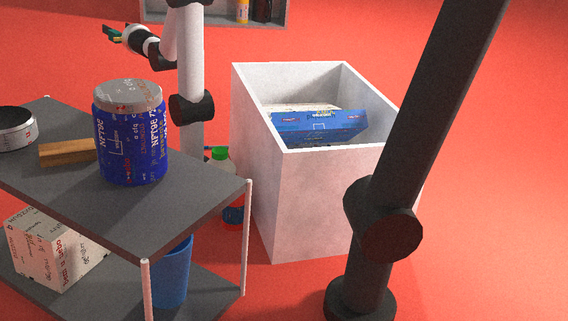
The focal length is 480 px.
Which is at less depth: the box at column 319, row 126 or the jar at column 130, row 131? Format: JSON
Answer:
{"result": "jar"}
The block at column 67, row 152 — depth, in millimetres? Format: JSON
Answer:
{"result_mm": 629}
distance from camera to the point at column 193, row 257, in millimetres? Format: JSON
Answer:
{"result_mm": 815}
